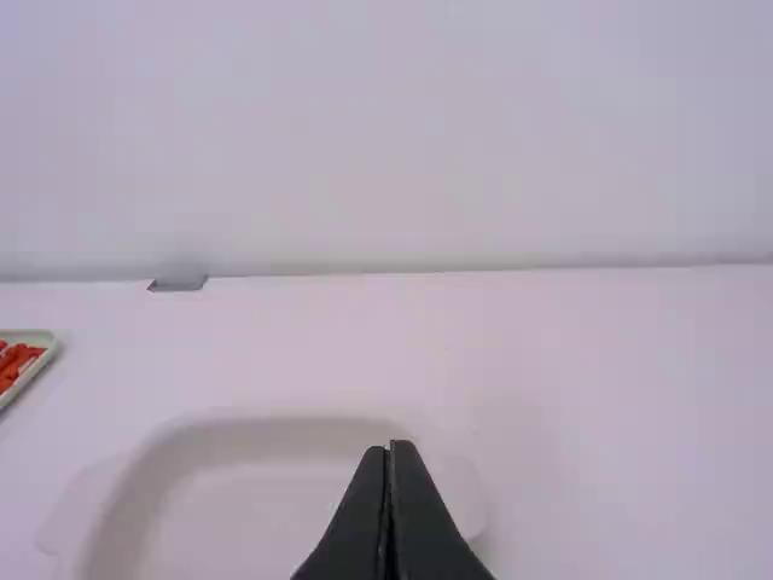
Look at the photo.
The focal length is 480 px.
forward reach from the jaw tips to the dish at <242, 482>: 0.161 meters
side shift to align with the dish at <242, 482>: 0.100 meters to the left
